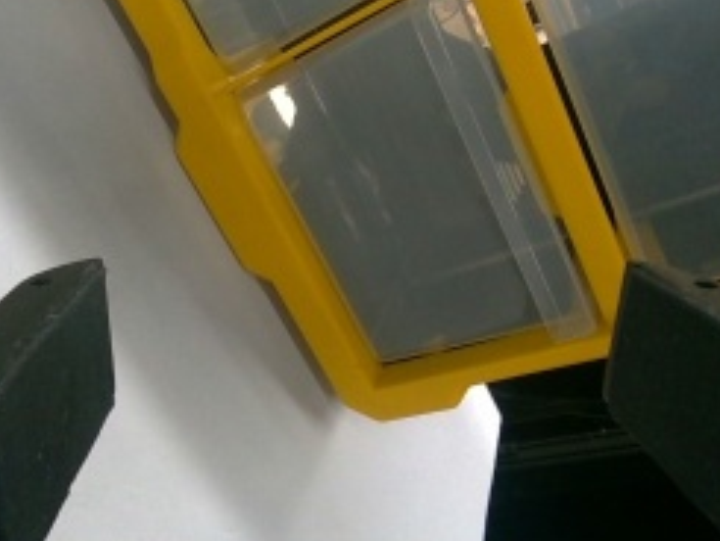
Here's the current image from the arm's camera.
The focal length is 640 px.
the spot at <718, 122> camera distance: 19 cm
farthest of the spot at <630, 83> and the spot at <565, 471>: the spot at <565, 471>
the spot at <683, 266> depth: 21 cm
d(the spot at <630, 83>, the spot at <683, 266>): 6 cm
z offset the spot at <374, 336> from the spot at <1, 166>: 9 cm
